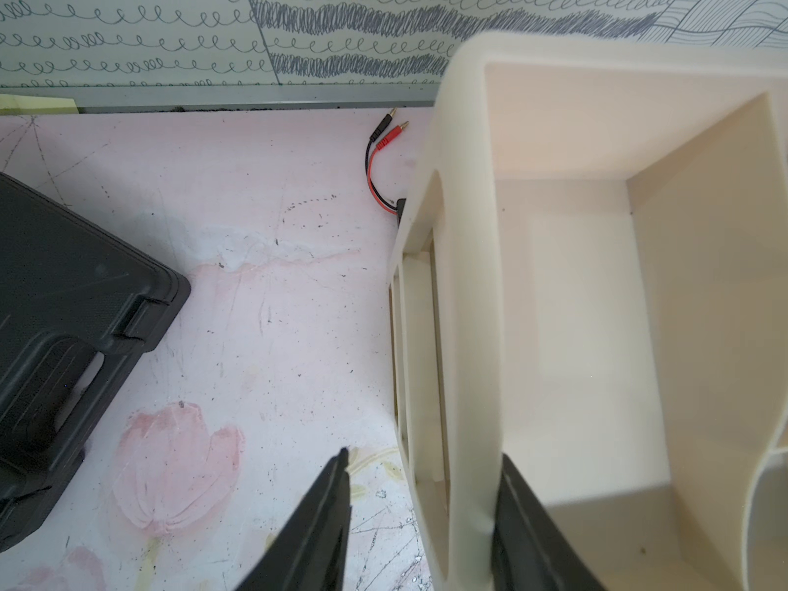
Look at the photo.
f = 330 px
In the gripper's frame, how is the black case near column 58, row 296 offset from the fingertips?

10.8 inches left; 1.2 inches down; 6.3 inches forward.

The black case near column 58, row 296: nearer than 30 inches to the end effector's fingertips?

Yes.

